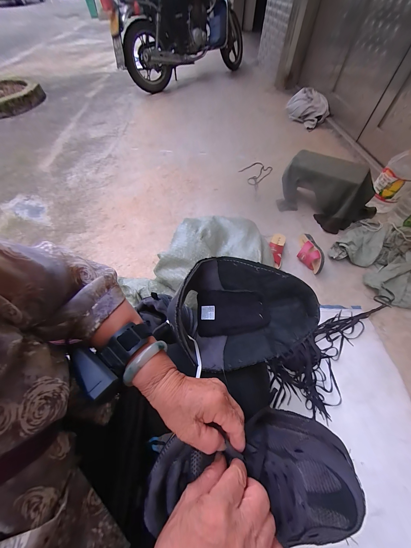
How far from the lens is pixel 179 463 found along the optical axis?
271mm

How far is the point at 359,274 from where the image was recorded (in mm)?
939

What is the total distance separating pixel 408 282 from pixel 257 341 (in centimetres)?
95.5

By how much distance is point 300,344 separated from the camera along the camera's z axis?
67.8cm

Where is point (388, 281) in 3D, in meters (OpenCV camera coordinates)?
(0.788, 0.031, 0.884)

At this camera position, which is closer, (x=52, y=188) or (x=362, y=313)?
(x=362, y=313)

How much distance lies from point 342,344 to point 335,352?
0.052 metres

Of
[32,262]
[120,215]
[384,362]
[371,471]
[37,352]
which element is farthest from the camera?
[120,215]

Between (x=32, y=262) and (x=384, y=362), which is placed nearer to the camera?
(x=32, y=262)

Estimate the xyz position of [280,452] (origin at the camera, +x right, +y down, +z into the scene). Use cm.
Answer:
(9.7, 23.1, 26.6)

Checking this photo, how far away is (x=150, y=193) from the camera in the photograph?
1.342 metres

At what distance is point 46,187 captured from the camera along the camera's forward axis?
145.9cm

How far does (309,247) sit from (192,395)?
92.1 centimetres

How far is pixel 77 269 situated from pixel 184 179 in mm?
1286

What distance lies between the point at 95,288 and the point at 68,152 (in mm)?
2130

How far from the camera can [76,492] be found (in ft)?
0.723

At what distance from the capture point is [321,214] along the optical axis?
1.148 meters

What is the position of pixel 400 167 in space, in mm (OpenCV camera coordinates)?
(981, -536, 1033)

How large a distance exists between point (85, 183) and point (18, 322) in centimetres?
170.7

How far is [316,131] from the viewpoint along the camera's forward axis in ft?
6.011

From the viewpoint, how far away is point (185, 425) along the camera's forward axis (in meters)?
0.218

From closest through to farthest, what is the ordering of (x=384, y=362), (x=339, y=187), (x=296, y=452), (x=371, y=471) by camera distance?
(x=296, y=452) < (x=371, y=471) < (x=384, y=362) < (x=339, y=187)

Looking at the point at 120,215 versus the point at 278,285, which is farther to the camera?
the point at 120,215
